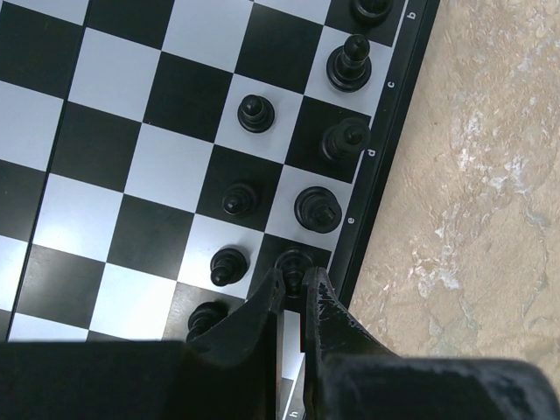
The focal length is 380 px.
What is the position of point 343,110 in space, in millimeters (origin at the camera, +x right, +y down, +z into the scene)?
(28, -44, 165)

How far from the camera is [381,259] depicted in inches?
7.29

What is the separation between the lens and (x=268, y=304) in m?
0.105

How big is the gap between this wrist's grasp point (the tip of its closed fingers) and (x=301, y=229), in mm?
27

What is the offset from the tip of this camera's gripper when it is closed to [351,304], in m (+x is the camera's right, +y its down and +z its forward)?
(0.027, 0.022, 0.039)

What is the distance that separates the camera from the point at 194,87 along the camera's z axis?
0.545 ft

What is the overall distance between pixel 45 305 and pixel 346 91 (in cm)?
16.1

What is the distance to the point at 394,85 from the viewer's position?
6.42 inches

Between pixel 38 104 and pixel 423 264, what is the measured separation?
18.8 centimetres

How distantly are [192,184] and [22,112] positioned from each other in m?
0.076

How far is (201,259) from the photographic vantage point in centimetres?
17.1

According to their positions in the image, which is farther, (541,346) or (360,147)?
(541,346)

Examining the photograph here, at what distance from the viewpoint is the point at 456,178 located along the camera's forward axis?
18.1cm

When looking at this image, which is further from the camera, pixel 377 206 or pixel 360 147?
pixel 377 206

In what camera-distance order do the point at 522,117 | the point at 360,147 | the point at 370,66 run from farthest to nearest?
the point at 522,117 > the point at 370,66 > the point at 360,147

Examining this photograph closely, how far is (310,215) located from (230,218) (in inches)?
1.42

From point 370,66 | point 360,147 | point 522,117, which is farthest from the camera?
point 522,117

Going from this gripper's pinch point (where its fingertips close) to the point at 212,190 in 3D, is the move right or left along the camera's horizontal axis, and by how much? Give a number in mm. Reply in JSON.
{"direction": "left", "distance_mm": 38}

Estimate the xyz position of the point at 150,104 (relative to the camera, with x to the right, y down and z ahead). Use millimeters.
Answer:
(-54, -45, 167)

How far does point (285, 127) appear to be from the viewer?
0.166 m

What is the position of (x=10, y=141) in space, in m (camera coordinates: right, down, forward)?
(-0.112, -0.029, 0.170)

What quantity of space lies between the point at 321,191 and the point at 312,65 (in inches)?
2.17

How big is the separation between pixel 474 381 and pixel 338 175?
5.50 inches

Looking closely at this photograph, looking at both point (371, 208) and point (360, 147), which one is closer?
point (360, 147)

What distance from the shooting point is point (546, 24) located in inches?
6.86

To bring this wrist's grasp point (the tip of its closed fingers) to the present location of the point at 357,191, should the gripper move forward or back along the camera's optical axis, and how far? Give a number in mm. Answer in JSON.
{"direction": "forward", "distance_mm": 19}

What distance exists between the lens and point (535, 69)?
17.6 cm
